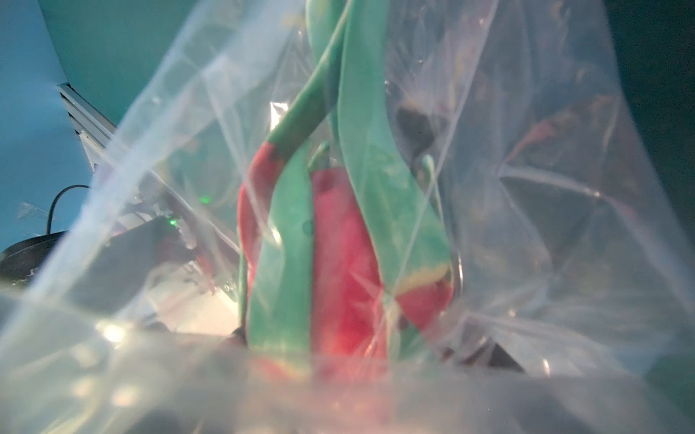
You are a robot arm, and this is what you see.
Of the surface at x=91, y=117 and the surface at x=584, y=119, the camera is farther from the surface at x=91, y=117.
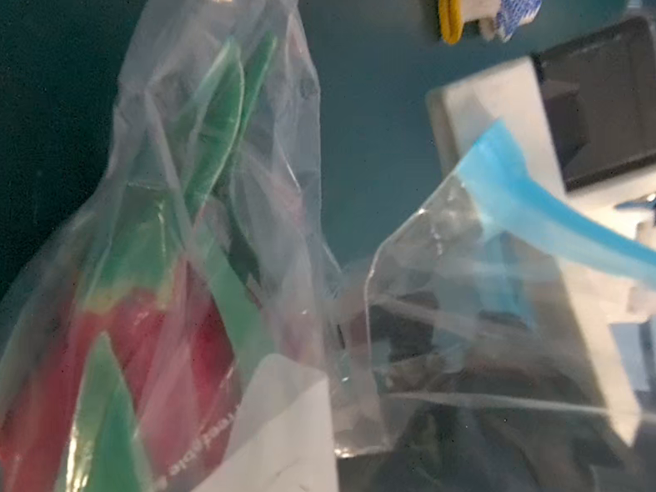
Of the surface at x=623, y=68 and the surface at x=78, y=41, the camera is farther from the surface at x=78, y=41.
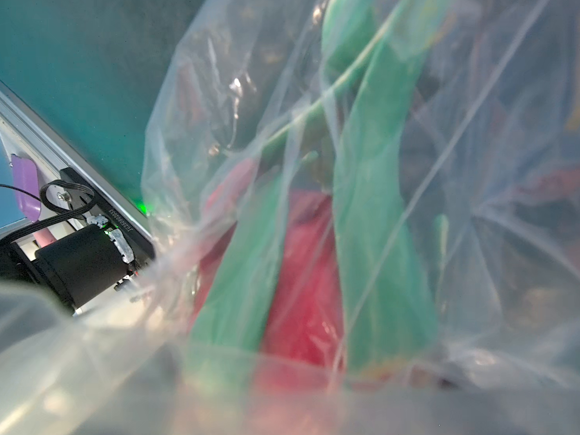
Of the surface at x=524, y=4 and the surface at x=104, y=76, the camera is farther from the surface at x=104, y=76.
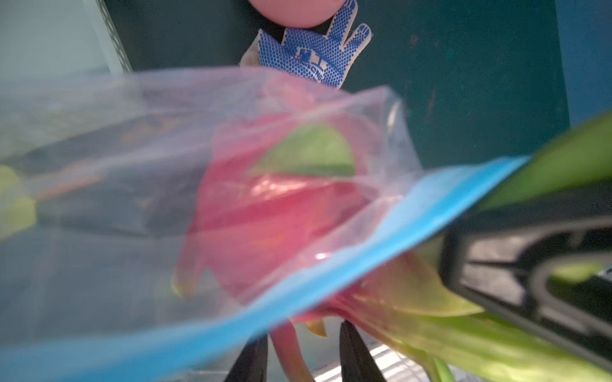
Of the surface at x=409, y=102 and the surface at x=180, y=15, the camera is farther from the surface at x=409, y=102.
